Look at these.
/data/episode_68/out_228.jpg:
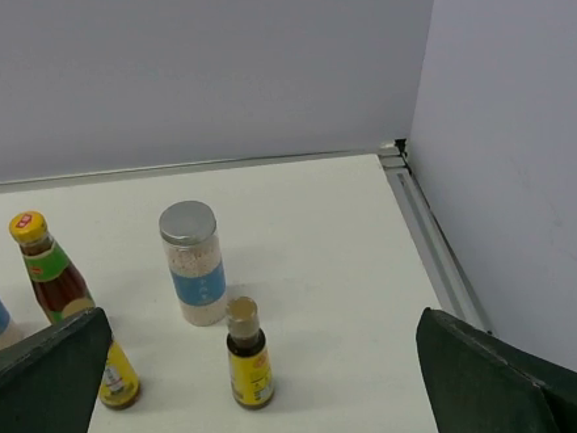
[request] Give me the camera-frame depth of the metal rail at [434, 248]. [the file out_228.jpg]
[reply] Roughly 711 mm.
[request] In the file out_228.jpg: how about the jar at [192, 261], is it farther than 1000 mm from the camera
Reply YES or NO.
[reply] NO.
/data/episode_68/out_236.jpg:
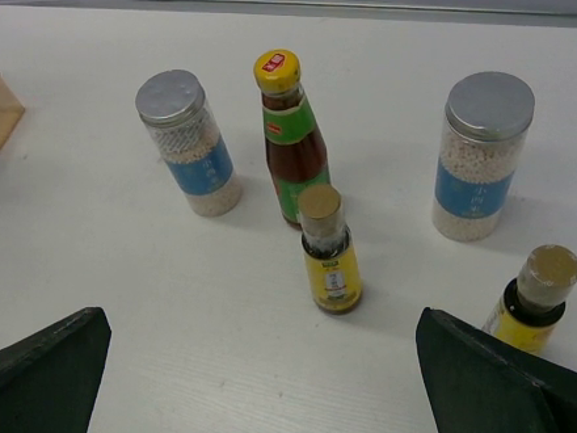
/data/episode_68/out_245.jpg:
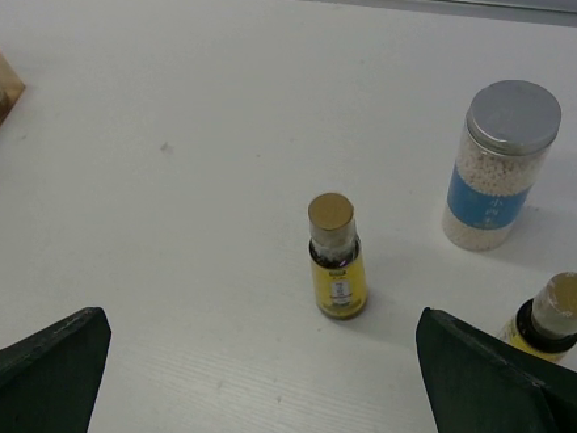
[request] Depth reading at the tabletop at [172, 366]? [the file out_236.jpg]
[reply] Roughly 455 mm.
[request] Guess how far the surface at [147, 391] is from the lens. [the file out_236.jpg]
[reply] Roughly 446 mm.
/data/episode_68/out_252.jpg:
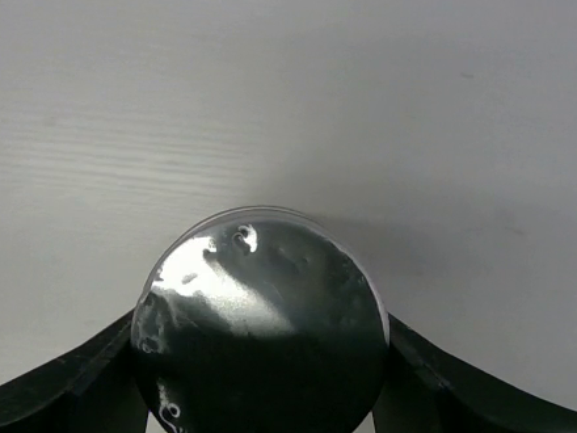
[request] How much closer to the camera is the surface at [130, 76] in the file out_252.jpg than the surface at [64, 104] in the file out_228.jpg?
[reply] 509 mm.
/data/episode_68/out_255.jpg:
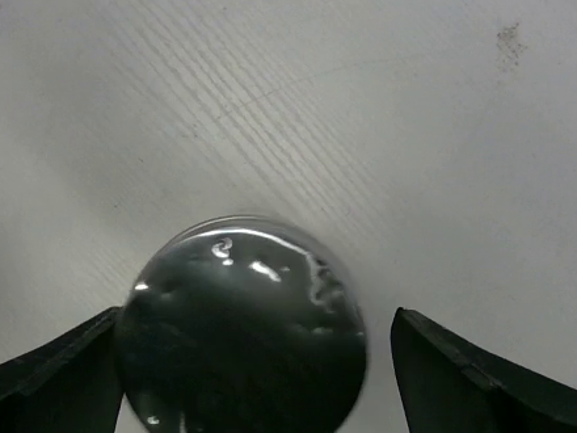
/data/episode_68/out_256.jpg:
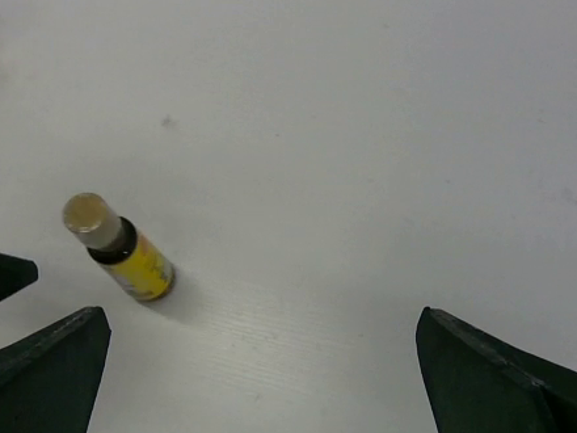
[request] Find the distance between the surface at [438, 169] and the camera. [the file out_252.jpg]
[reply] Roughly 271 mm.
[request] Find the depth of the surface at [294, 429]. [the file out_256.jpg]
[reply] Roughly 395 mm.
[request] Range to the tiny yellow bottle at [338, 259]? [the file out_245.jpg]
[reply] Roughly 356 mm.
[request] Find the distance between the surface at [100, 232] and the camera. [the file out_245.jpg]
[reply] Roughly 529 mm.
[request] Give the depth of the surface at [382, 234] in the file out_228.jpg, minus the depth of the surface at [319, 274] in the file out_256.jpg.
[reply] 267 mm.
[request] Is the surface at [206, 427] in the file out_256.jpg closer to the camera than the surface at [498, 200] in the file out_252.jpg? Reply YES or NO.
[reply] NO.
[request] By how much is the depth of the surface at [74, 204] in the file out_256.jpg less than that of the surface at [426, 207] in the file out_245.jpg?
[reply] 183 mm.
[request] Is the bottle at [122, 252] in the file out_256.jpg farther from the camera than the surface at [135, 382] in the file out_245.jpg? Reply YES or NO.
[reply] NO.
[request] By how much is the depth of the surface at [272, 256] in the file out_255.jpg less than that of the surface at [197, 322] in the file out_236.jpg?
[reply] 366 mm.
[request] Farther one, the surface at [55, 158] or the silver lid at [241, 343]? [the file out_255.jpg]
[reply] The surface at [55, 158].
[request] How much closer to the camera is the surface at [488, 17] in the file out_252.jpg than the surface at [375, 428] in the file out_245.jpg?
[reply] 126 mm.
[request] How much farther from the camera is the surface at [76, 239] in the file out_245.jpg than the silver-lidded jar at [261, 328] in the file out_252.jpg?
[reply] 423 mm.
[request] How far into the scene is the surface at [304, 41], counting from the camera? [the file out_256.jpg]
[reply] Roughly 542 mm.
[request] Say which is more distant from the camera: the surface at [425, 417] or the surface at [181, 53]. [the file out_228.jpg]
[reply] The surface at [181, 53].
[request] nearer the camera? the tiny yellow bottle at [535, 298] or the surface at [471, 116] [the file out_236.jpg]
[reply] The tiny yellow bottle at [535, 298].
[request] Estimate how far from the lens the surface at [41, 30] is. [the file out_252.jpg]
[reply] Roughly 255 mm.
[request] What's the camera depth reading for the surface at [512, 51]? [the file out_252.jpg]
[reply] Roughly 273 mm.
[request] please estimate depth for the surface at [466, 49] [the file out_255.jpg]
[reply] Roughly 260 mm.
